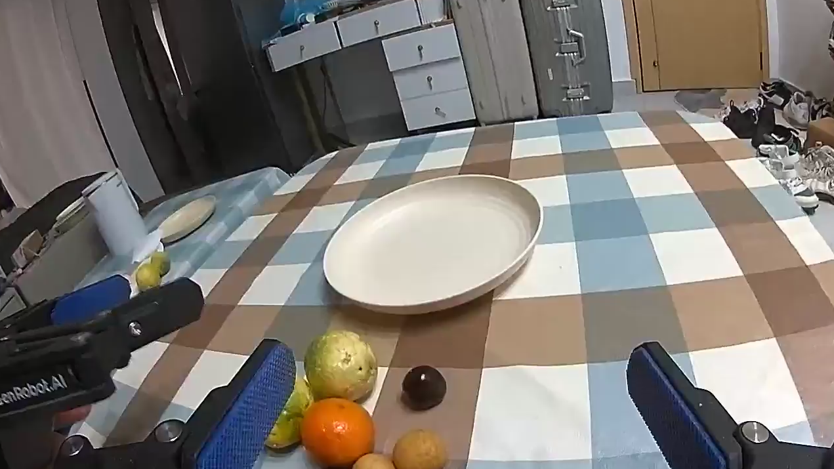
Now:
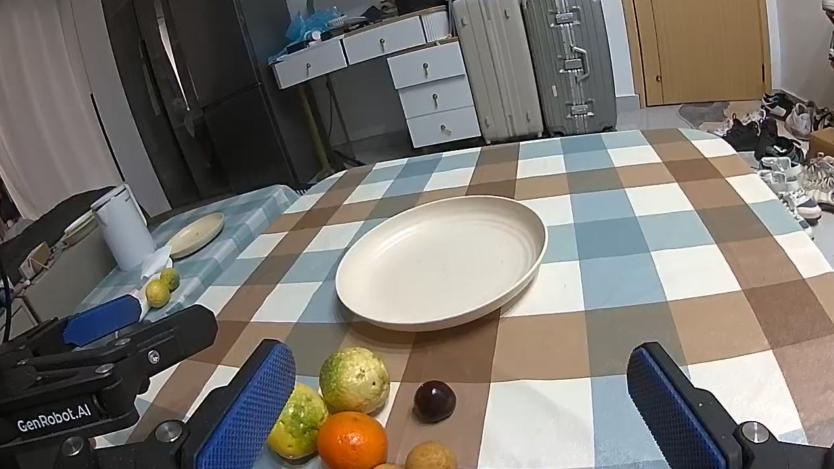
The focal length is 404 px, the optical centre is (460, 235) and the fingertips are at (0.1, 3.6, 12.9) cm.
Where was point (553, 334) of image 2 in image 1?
[548, 318]
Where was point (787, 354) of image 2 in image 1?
[791, 342]
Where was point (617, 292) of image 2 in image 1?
[615, 275]
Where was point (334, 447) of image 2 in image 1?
[318, 436]
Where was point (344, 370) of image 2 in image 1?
[329, 354]
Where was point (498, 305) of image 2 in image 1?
[491, 288]
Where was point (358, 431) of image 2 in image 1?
[344, 419]
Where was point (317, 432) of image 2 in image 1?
[302, 420]
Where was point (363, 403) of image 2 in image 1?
[349, 388]
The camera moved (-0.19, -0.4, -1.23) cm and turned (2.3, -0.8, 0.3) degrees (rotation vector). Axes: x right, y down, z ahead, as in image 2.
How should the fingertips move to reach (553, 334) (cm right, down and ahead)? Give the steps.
Match in image 1: (548, 318)
Lens distortion: small
With the camera's turn undone = (548, 318) rotated by (-2.3, 0.8, -0.3) degrees = (555, 335)
Shift in x = 555 - 553 = 2 px, too small to triangulate
Depth ≈ 28.1 cm
Right of the camera ≈ 6.7 cm
Down from the camera ≈ 7.2 cm
Offset = (right, down, depth) - fingertips = (6.7, 7.2, 28.1) - (0.1, 3.6, 12.9) = (6.6, 3.6, 15.2) cm
Between the fingers? no
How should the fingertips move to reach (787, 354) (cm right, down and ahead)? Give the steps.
Match in image 1: (791, 342)
Lens distortion: large, but it has little effect on this depth
With the camera's turn undone = (791, 342) rotated by (-2.3, 0.8, -0.3) degrees = (805, 359)
Shift in x = 805 - 787 = 18 px
Pixels from centre = 805 - 460 = 345 px
Depth = (focal length × move right - pixels from centre × move ahead) / shift = (404 × (-0.19) - 345 × (-1.23)) / 18 = (-76.76 - (-424.35)) / 18 = 347.59 / 18 = 19.3 cm
Right of the camera ≈ 21.7 cm
Down from the camera ≈ 7.9 cm
Offset = (right, down, depth) - fingertips = (21.7, 7.9, 19.3) - (0.1, 3.6, 12.9) = (21.6, 4.3, 6.4) cm
Between the fingers? no
